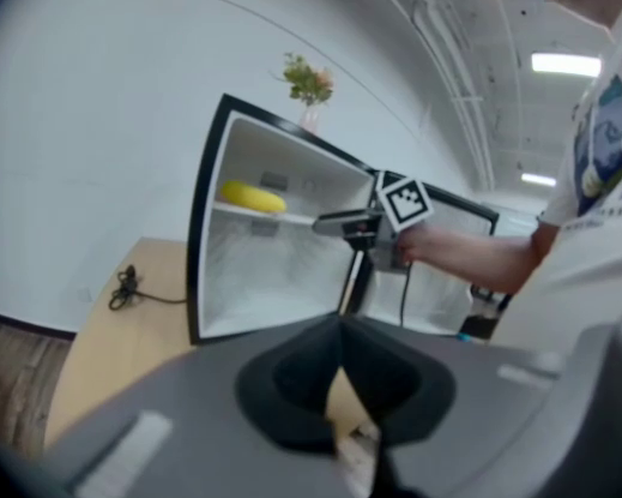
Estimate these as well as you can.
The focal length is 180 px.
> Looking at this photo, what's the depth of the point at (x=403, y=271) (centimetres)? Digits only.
28.8
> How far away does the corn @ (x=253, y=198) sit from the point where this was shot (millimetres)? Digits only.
356
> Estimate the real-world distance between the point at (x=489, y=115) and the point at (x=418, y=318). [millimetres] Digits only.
3607
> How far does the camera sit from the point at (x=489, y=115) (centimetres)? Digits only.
159.0
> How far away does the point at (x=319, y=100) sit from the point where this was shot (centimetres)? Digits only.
42.8
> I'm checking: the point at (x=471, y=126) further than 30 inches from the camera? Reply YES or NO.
YES
